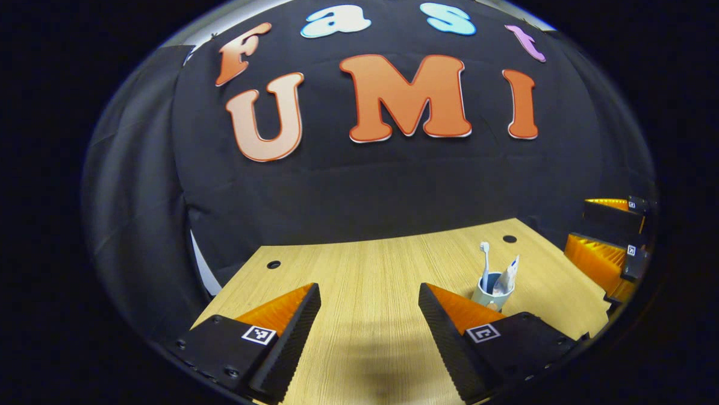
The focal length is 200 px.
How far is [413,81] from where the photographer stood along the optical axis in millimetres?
395

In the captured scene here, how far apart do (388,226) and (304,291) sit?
1.564ft

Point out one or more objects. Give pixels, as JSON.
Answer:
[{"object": "wooden desktop", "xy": [368, 266]}, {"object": "toothpaste tube", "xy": [509, 274]}, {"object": "light toothbrush", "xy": [485, 278]}]

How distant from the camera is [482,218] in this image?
1.793 feet

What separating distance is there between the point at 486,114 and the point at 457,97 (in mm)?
111

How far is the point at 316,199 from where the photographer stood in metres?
0.563

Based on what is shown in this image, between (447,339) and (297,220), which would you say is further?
(297,220)

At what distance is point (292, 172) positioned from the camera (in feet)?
1.758

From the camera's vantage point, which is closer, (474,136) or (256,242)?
(474,136)

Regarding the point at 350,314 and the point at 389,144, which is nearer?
the point at 350,314

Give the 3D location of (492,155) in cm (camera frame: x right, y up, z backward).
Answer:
(40.4, 16.5, -46.1)

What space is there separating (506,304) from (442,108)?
22.21 inches

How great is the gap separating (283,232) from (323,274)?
245 millimetres

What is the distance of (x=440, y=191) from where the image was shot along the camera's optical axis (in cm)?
52.3

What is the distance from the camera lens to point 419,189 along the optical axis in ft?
1.725

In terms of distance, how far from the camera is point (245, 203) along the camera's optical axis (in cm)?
59.4

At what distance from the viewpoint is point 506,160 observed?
1.504 ft

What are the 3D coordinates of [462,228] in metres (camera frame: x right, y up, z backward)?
(0.357, -0.105, -0.592)
